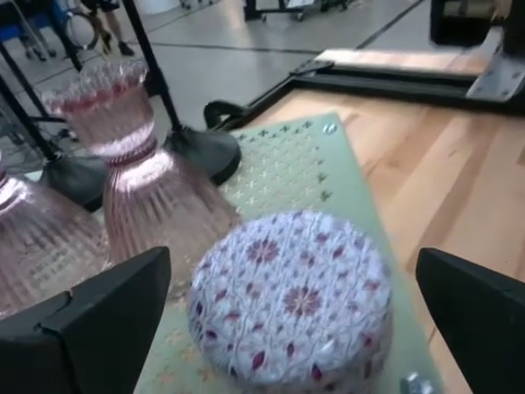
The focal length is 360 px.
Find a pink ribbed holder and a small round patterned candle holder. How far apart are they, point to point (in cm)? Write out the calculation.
Pink ribbed holder: pixel (168, 209), depth ≈ 14.9 cm
Small round patterned candle holder: pixel (290, 296), depth ≈ 9.7 cm
Difference across the image ≈ 5.2 cm
Depth difference = 14.9 − 9.7 = 5.2 cm
Distance = √(difference across the image² + depth difference²) = √(5.2² + 5.2²) = 7.4 cm
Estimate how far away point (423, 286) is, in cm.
10.5
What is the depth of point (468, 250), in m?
0.30
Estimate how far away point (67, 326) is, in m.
0.06
